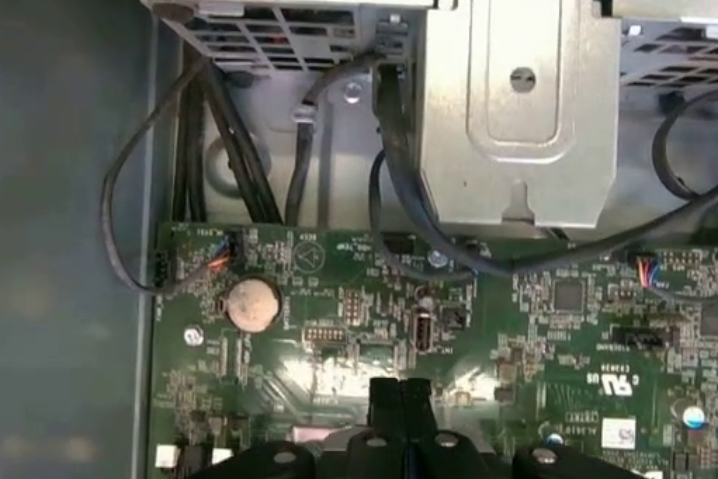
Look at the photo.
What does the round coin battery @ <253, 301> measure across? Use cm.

2.0 cm

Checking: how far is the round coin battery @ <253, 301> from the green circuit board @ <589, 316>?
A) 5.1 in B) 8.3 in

A

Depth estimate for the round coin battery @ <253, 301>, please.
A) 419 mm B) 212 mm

B

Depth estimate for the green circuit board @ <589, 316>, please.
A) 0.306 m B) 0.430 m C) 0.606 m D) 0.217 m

D

